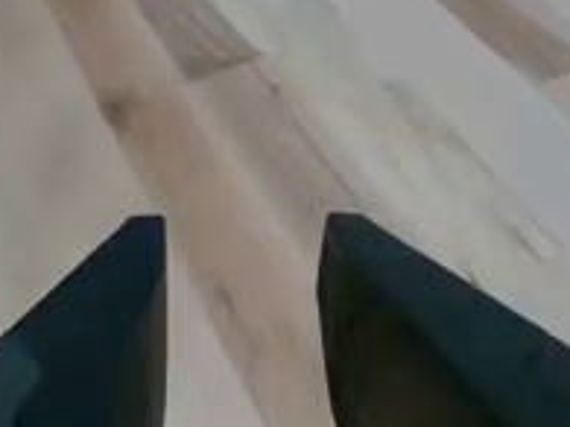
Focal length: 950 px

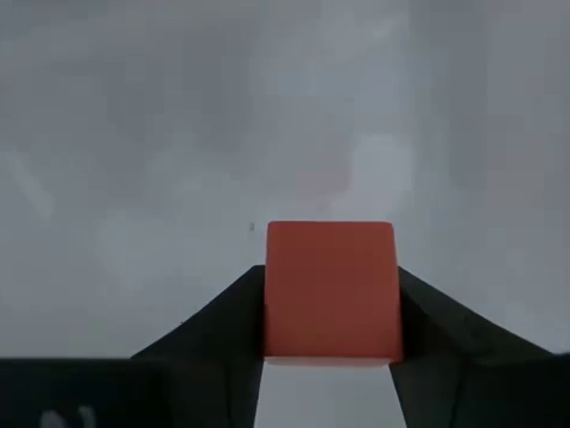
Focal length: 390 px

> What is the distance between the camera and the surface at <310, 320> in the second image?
80mm
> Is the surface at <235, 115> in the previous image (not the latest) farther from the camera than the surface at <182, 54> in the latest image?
yes
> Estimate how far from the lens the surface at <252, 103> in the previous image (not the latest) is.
437mm
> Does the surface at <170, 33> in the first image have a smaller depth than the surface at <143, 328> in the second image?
no
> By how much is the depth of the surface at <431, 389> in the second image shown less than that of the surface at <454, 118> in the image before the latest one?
352mm
